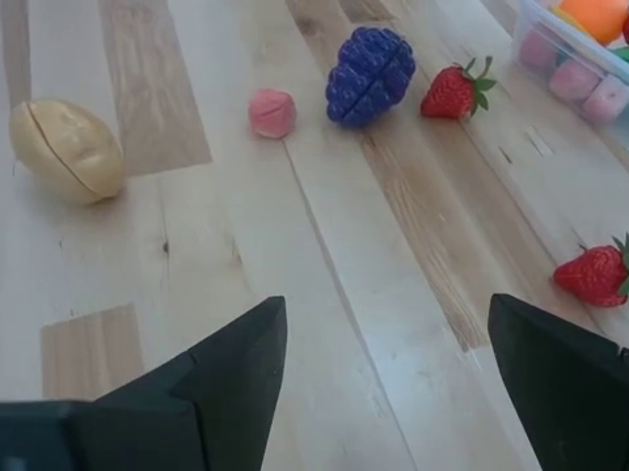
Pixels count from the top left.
- How broad is the tan potato?
- 0.039m
